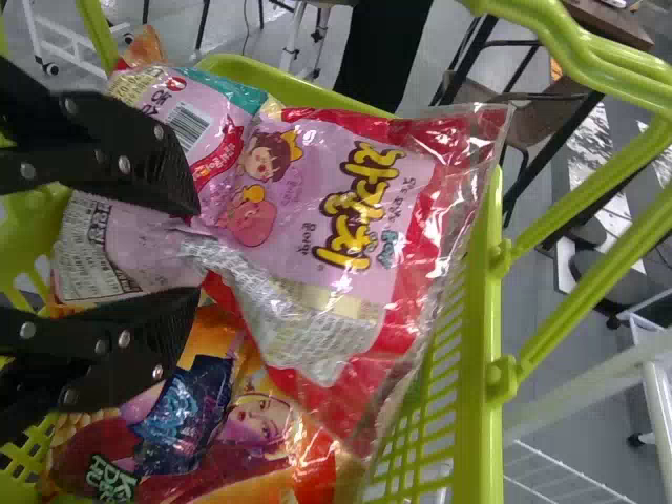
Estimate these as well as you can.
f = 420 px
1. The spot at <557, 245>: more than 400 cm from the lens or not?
no
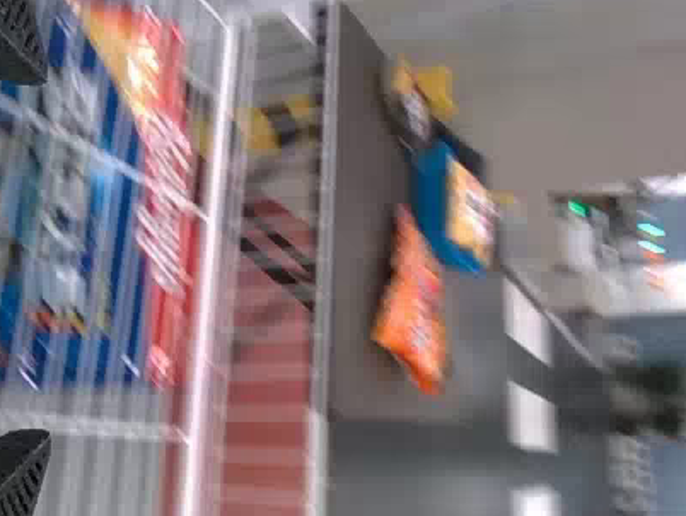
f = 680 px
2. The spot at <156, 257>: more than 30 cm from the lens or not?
yes
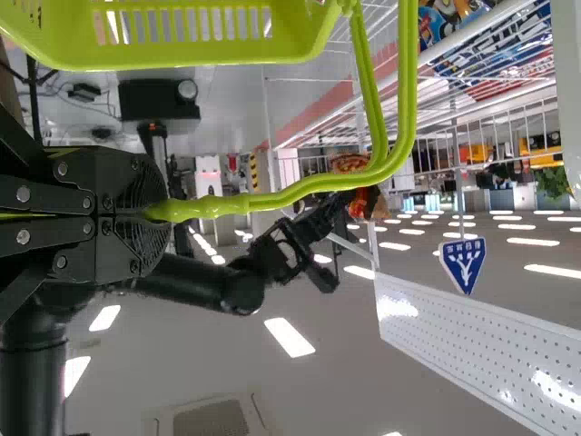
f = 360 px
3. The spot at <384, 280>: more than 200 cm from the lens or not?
no
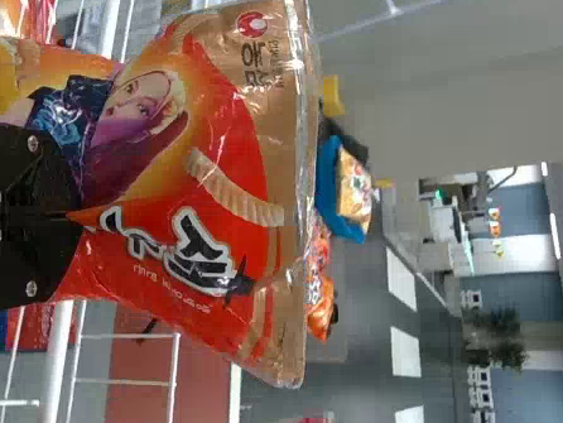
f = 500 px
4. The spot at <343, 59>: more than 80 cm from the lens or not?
yes
